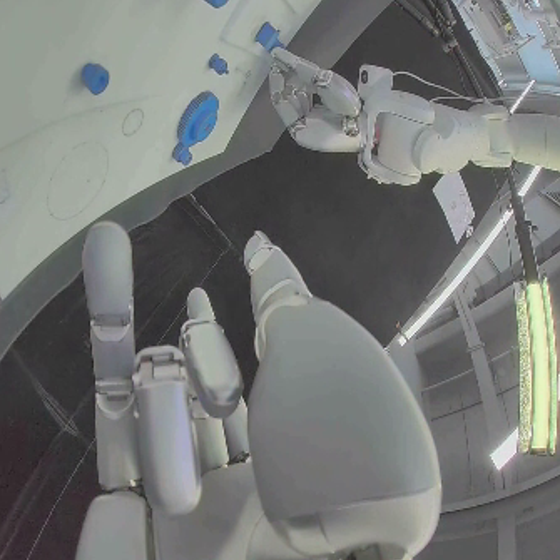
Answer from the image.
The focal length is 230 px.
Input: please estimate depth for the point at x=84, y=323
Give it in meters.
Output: The camera is 0.511 m from the point at x=84, y=323.
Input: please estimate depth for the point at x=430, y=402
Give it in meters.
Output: The camera is 2.023 m from the point at x=430, y=402.
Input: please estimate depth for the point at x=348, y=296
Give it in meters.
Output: The camera is 1.102 m from the point at x=348, y=296.
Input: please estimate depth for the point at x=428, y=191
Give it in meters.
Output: The camera is 1.004 m from the point at x=428, y=191.
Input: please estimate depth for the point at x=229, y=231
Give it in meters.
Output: The camera is 0.982 m from the point at x=229, y=231.
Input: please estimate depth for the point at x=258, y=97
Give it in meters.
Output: The camera is 0.373 m from the point at x=258, y=97.
